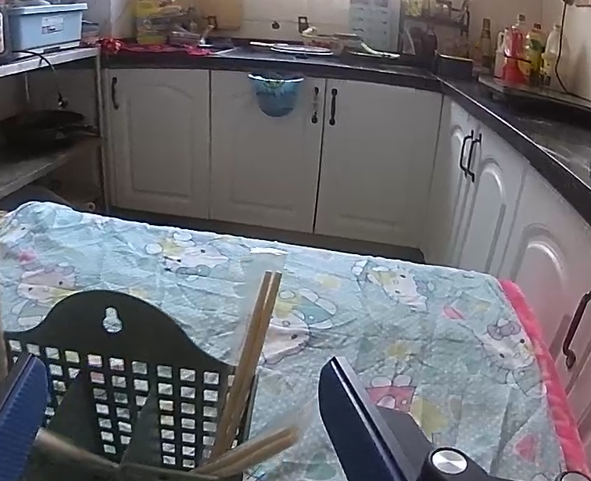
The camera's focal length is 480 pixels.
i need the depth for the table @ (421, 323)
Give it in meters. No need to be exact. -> Approximately 0.5 m.
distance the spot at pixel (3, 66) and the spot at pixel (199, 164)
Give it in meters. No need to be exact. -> Approximately 0.8 m.
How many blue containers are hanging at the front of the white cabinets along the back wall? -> There is one blue container hanging there.
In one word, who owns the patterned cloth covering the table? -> Unknown
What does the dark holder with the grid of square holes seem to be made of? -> It seems to be made of plastic.
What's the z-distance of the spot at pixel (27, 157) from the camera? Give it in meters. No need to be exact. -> Approximately 1.4 m.
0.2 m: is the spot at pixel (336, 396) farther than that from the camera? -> No.
